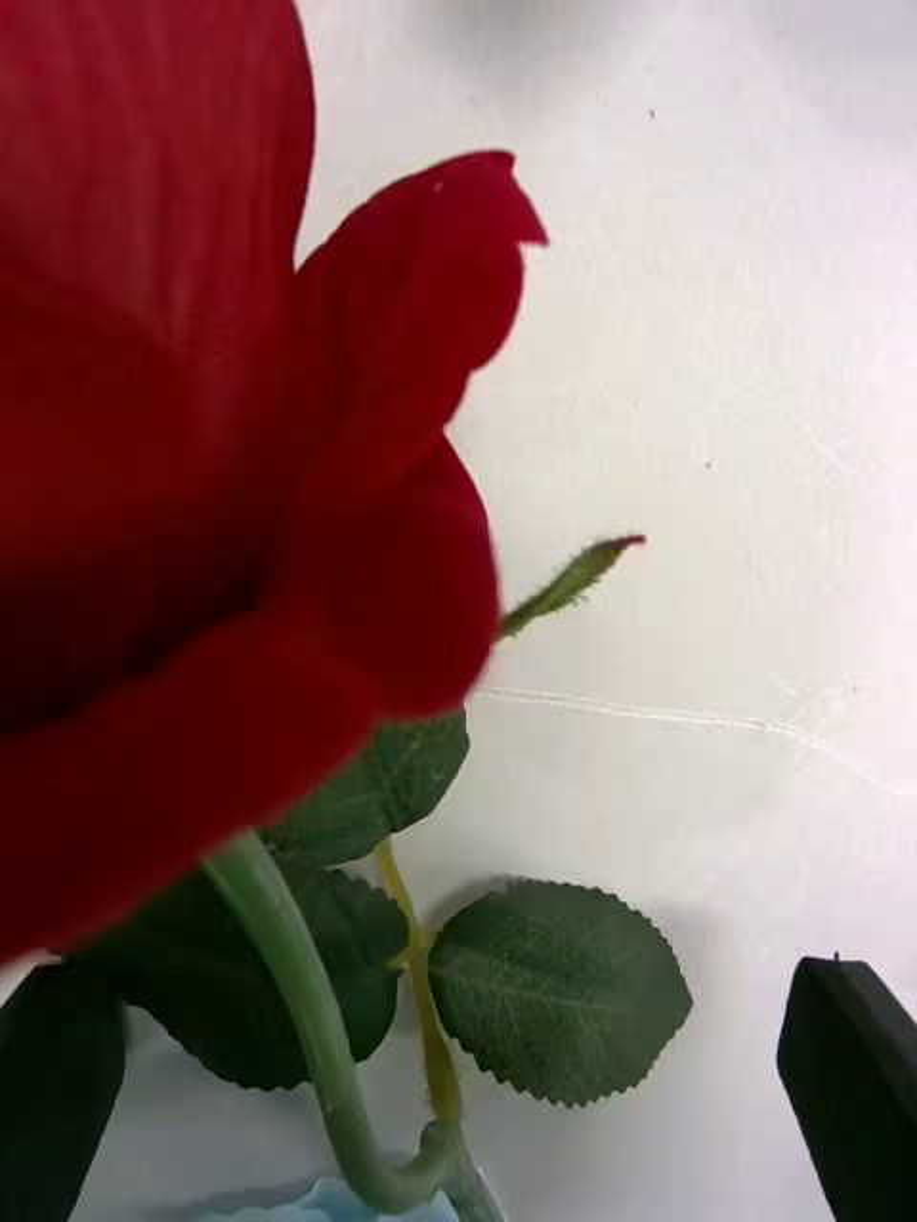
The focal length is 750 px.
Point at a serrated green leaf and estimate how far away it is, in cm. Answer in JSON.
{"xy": [558, 990], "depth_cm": 11.7}
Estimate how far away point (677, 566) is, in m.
0.117
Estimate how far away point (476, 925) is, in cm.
11.4
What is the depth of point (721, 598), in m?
0.121
